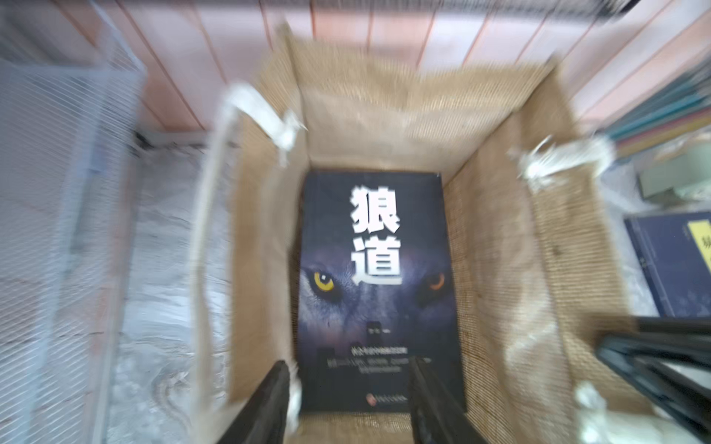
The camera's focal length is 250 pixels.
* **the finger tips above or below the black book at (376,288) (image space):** below
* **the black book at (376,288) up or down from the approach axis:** down
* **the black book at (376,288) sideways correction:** 0.03 m to the right
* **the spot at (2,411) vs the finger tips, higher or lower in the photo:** lower
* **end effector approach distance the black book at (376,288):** 0.13 m
